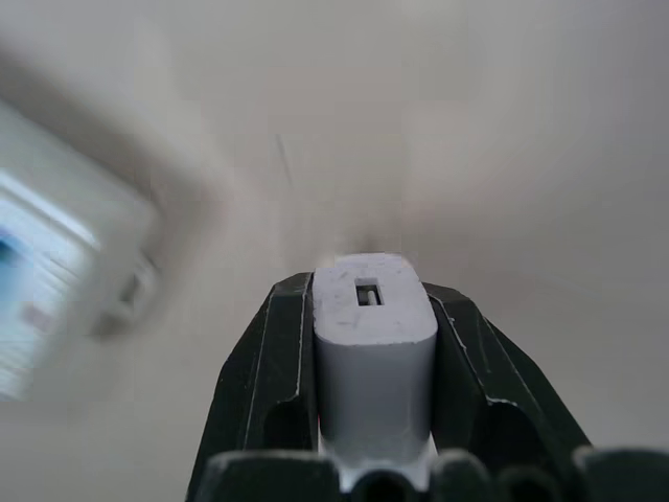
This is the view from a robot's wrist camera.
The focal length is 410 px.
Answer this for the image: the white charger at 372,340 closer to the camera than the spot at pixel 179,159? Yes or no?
yes
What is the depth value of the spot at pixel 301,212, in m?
0.121 m
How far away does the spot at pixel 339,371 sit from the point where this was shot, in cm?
7.1 cm
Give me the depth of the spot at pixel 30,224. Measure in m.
0.099 m
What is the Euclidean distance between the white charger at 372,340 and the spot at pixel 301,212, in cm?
6.0 cm
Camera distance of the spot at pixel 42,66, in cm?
10.9 cm
